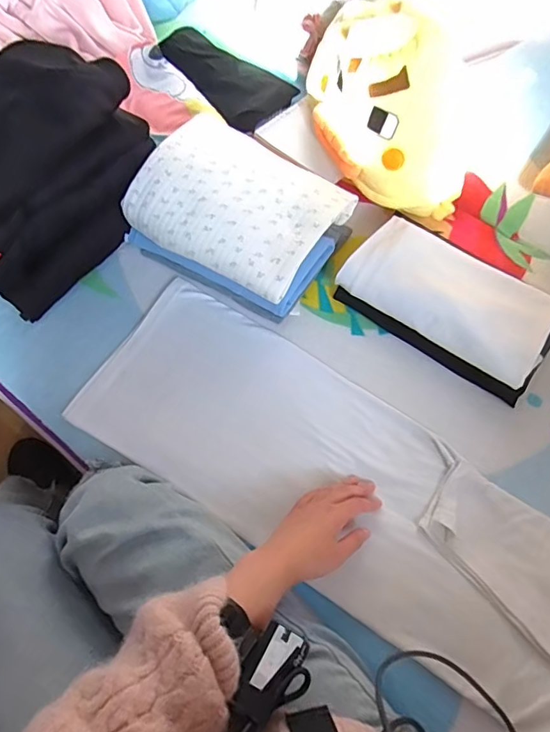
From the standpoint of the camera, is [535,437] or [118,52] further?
[118,52]

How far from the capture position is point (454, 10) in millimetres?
779

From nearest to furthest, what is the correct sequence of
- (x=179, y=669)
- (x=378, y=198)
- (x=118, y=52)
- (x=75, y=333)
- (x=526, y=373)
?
(x=179, y=669) < (x=526, y=373) < (x=75, y=333) < (x=378, y=198) < (x=118, y=52)

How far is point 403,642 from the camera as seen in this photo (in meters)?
0.503

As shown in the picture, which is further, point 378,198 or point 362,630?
point 378,198

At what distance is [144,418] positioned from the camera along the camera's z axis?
1.994ft

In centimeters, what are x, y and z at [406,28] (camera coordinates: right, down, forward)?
(16.6, -42.6, 61.7)

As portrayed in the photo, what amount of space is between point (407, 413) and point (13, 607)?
46.9 centimetres

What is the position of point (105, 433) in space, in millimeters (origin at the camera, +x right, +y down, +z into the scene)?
(-207, 82, 599)

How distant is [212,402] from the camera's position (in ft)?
2.029

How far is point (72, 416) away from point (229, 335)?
222 mm

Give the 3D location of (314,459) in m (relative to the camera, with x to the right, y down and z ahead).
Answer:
(0.048, 0.111, 0.584)

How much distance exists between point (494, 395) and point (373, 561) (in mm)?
268

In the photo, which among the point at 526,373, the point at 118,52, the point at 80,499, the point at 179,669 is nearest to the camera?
the point at 179,669

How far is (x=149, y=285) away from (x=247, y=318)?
150 mm

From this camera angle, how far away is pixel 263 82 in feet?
2.809

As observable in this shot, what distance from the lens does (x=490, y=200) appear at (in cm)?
76.3

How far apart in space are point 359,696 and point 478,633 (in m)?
0.155

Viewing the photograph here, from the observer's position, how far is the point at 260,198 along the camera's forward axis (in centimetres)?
63.0

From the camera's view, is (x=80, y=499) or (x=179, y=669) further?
(x=80, y=499)

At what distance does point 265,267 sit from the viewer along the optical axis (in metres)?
0.600

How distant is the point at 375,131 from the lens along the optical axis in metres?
0.661

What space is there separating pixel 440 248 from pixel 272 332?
25.6 cm
